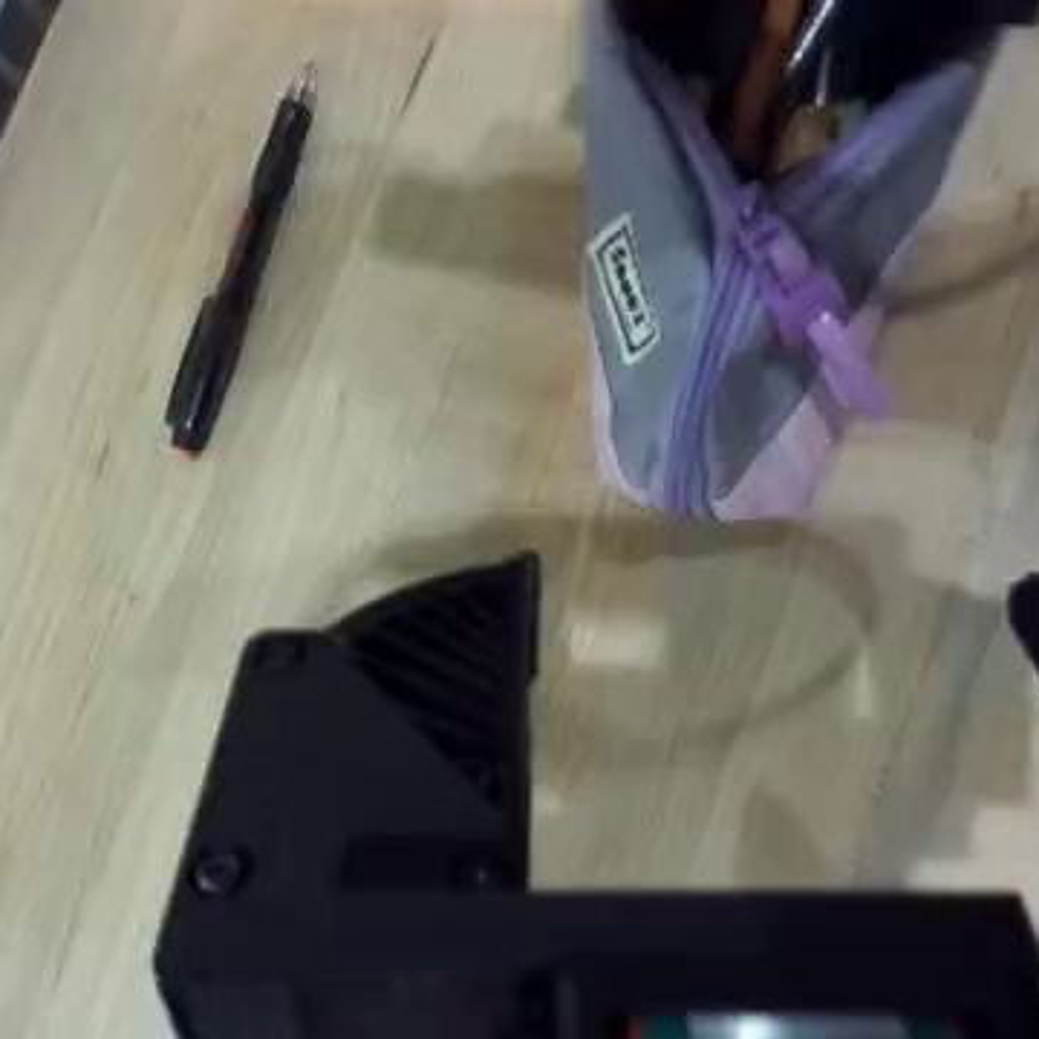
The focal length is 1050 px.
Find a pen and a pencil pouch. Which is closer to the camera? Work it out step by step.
Pen: pixel (212, 356), depth ≈ 36.1 cm
Pencil pouch: pixel (737, 269), depth ≈ 27.1 cm
Comparison: 27.1 < 36.1
Answer: pencil pouch
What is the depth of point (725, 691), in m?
0.343
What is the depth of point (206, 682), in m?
0.358
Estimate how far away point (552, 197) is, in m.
0.364
